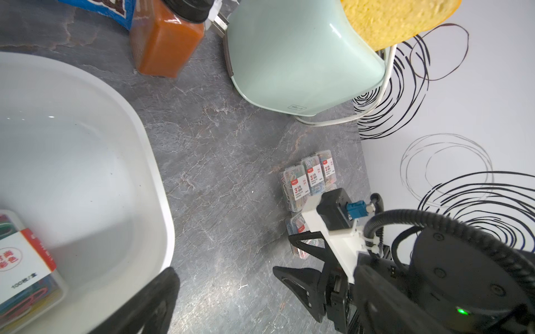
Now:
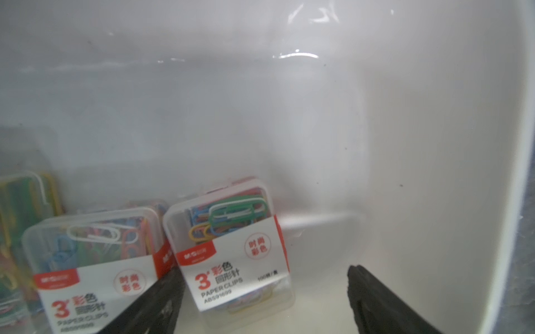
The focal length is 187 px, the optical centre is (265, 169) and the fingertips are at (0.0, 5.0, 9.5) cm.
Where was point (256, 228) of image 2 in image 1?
[0, 245]
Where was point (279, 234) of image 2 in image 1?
[31, 243]
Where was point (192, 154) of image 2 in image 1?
out of view
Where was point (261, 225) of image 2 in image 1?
[5, 241]
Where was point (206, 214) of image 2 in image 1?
out of view
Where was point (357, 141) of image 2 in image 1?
[116, 167]
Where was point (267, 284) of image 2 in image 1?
[26, 288]
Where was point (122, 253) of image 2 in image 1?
out of view
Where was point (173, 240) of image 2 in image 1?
out of view
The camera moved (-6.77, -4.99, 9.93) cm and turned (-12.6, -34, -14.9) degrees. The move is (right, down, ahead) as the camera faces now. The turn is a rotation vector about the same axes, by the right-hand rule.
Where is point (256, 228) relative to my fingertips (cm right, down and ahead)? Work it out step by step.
In image 1: (0, 245)
Lens distortion: small
With the camera's turn undone = (0, 245) rotated by (12.6, 34, 14.9) degrees = (194, 149)
Disparity in y = 149 - 228 = -79 px
Pixels from centre = 149 - 169 = -20 px
Depth = (focal length * move down - pixels from centre * move ahead) / disparity = (187 * (-4.99) - (-20) * 9.93) / (-79) = (-933.13 - (-198.6)) / (-79) = -734.53 / (-79) = 9.3 cm
Right of the camera ~ -0.4 cm
Down from the camera ~ 2.7 cm
From the fingertips = (right, down, depth) - fingertips = (-0.4, 2.7, 9.3) - (0.0, 5.0, 9.5) = (-0.4, -2.3, -0.2) cm
Between the fingers? no
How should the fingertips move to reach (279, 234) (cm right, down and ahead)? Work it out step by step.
In image 1: (31, 243)
Lens distortion: small
With the camera's turn undone = (31, 243) rotated by (12.6, 34, 14.9) degrees = (206, 153)
Disparity in y = 153 - 234 = -81 px
Pixels from centre = 153 - 169 = -16 px
Depth = (focal length * move down - pixels from centre * move ahead) / disparity = (187 * (-4.99) - (-16) * 9.93) / (-81) = (-933.13 - (-158.88)) / (-81) = -774.25 / (-81) = 9.6 cm
Right of the camera ~ 0.7 cm
Down from the camera ~ 3.1 cm
From the fingertips = (right, down, depth) - fingertips = (0.7, 3.1, 9.6) - (0.0, 5.0, 9.5) = (0.7, -1.9, 0.1) cm
Between the fingers? maybe
